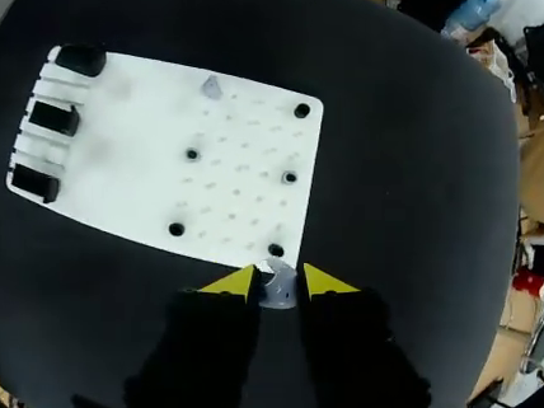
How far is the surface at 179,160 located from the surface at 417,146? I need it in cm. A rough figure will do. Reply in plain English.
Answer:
The actual distance between the surface at 179,160 and the surface at 417,146 is close to 24 centimeters.
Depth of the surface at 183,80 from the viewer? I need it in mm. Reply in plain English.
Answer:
From the viewpoint of this photo, the surface at 183,80 is 207 millimeters away.
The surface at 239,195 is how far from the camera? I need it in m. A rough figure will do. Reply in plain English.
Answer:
Along the camera's viewing axis, the surface at 239,195 is 0.21 meters out.
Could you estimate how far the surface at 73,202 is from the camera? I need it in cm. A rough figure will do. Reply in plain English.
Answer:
From the viewpoint of this photo, the surface at 73,202 is 19 centimeters away.
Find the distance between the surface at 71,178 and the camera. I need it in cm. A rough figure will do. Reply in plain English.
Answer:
In camera coordinates, the surface at 71,178 has a depth of 19 centimeters.
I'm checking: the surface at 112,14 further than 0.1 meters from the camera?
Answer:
yes
